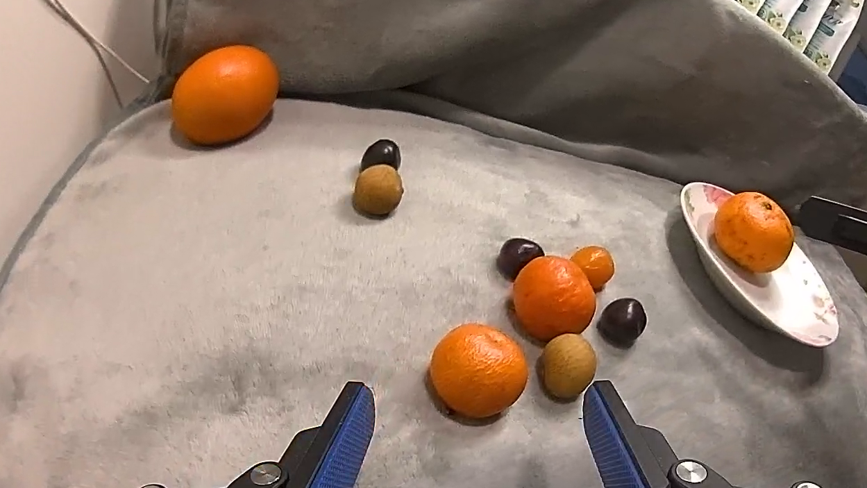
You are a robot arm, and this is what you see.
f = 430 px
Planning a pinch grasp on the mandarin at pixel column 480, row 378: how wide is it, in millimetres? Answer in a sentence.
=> Edge to edge, the mandarin at pixel column 480, row 378 spans 37mm.
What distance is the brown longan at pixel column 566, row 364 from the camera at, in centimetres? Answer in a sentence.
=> Looking through the camera, the brown longan at pixel column 566, row 364 is about 17.5cm away.
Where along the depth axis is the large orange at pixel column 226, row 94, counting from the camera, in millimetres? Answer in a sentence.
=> The estimated depth of the large orange at pixel column 226, row 94 from the camera is 207mm.
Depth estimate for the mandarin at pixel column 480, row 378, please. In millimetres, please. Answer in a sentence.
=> The camera sees the mandarin at pixel column 480, row 378 at a depth of 150mm.
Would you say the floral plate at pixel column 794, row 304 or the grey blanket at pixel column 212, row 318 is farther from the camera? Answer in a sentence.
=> As for the floral plate at pixel column 794, row 304 and the grey blanket at pixel column 212, row 318, the farther away is the floral plate.
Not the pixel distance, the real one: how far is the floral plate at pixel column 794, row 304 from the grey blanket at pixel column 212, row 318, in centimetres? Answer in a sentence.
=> The direct distance between the floral plate at pixel column 794, row 304 and the grey blanket at pixel column 212, row 318 works out to 40.9cm.
